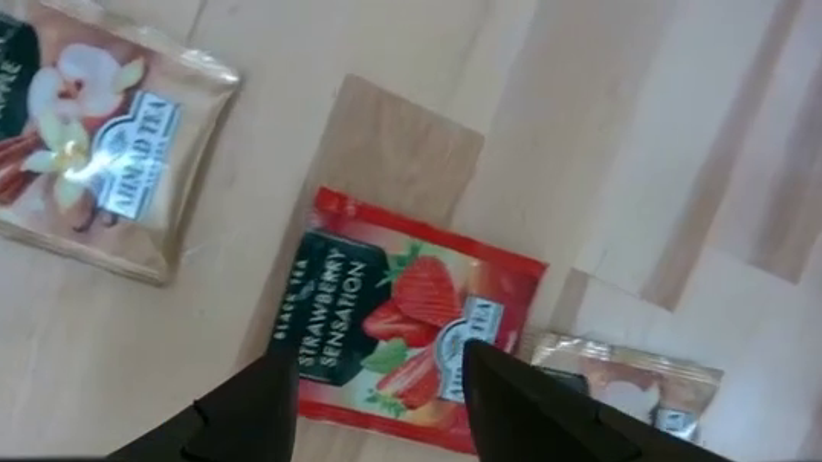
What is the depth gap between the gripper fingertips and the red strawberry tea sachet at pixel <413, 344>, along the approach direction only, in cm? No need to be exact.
4 cm

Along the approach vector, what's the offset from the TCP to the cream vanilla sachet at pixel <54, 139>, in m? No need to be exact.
0.03 m

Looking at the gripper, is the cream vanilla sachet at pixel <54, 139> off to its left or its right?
left

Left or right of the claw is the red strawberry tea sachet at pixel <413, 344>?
right

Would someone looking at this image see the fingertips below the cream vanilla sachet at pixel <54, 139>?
yes

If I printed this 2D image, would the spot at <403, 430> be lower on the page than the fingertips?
yes

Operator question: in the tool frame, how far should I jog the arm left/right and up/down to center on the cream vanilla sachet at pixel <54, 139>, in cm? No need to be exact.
8 cm left, 5 cm up

